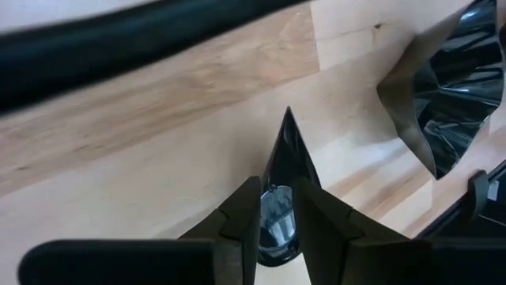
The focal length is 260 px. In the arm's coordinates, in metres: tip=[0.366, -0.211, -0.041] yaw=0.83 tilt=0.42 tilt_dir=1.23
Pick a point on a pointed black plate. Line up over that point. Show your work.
Pointed black plate: pixel (285, 171)
Spot straight below the gripper: (264, 180)
Error right in the image ≈ 0.011 m
Error up in the image ≈ 0.003 m
Image right, in the arm's axes = (cos(yaw), sin(yaw)) = (cos(0.83), sin(0.83)) = (0.675, 0.738)
Image up, in the arm's axes = (-sin(yaw), cos(yaw)) = (-0.738, 0.675)
Move = error right · image right + error up · image up = 0.011 · (0.675, 0.738) + 0.003 · (-0.738, 0.675) = (0.005, 0.010) m
Target = tip + move = (0.366, -0.211) + (0.005, 0.010) = (0.371, -0.201) m
Distance to move = √(0.005² + 0.010²) = 0.011 m
Lined up to begin with (within 0.02 m)? 0.011 < 0.02, so yes
